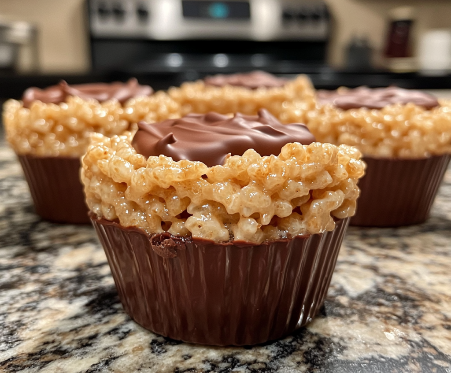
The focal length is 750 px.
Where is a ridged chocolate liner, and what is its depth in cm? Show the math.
Position in the image: (221, 285)
Opposite edges: (115, 280), (327, 287)
Size in pixels = sqrt((327 - 115)^2 + (287 - 280)^2) = 212 px
True size: about 5.6 cm
Depth = focal length * true size / size in pixels = 750 * 5.6 / 212 = 19.8 cm
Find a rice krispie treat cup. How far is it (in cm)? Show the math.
Position in the image: (221, 223)
Opposite edges: (93, 213), (343, 231)
Size in pixels = sqrt((343 - 93)^2 + (231 - 213)^2) = 251 px
True size: about 6.4 cm
Depth = focal length * true size / size in pixels = 750 * 6.4 / 251 = 19.1 cm
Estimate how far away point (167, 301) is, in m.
0.20
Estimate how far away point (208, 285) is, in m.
0.19
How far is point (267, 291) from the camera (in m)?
0.19
